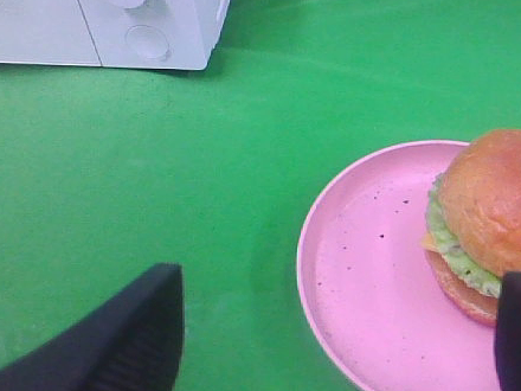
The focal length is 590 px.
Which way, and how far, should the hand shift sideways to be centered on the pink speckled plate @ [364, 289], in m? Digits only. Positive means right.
0.017

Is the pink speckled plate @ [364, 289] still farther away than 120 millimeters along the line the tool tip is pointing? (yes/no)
yes

